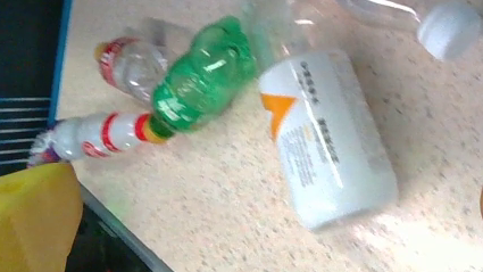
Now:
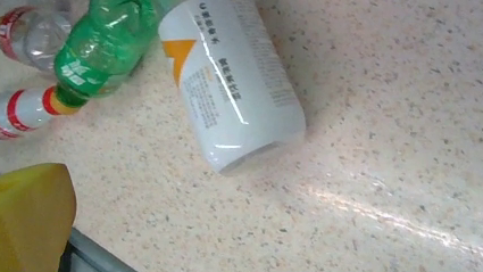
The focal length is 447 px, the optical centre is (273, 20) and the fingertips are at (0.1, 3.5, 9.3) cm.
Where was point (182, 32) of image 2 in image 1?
[283, 88]
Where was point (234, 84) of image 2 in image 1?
[333, 147]
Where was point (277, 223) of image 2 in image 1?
out of view
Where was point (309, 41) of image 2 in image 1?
[404, 105]
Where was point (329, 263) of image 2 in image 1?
out of view
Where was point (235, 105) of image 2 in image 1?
[333, 168]
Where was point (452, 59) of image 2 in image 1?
out of view
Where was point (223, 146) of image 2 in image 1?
[317, 206]
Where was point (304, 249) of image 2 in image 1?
out of view
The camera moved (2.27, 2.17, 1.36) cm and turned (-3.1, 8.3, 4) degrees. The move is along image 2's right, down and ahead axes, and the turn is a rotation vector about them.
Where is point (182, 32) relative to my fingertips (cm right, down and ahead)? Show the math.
In image 1: (283, 88)
Lens distortion: small
With the camera's turn undone = (283, 88) rotated by (3.1, -8.3, -4) degrees = (222, 65)
Parallax in x = 222 − 182 = 40 px
Pixels from centre = 222 − 273 = -51 px
Depth = (focal length × move right − pixels from centre × move ahead) / parallax = (447 × 2.27 − (-51) × 1.36) / 40 = (1014.69 − (-69.36)) / 40 = 1084.05 / 40 = 27.1 cm
Right of the camera = (x − centre x) × depth / focal length = (182 − 273) × 27.1 / 447 = -5.5 cm
Down from the camera = (y − centre y) × depth / focal length = (32 − 20) × 27.1 / 447 = 0.7 cm
Offset = (right, down, depth) − fingertips = (-5.5, 0.7, 27.1) − (0.1, 3.5, 9.3) = (-5.6, -2.8, 17.8) cm
Would the fingertips close on that exact spot? no
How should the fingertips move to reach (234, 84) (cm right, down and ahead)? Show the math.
In image 1: (333, 147)
Lens distortion: small
With the camera's turn undone = (333, 147) rotated by (3.1, -8.3, -4) degrees = (275, 118)
Parallax in x = 275 − 234 = 41 px
Pixels from centre = 275 − 273 = 2 px
Depth = (focal length × move right − pixels from centre × move ahead) / parallax = (447 × 2.27 − 2 × 1.36) / 41 = (1014.69 − 2.72) / 41 = 1011.97 / 41 = 24.7 cm
Right of the camera = (x − centre x) × depth / focal length = (234 − 273) × 24.7 / 447 = -2.2 cm
Down from the camera = (y − centre y) × depth / focal length = (84 − 20) × 24.7 / 447 = 3.5 cm
Offset = (right, down, depth) − fingertips = (-2.2, 3.5, 24.7) − (0.1, 3.5, 9.3) = (-2.3, 0.0, 15.4) cm
Would the fingertips close on that exact spot? no
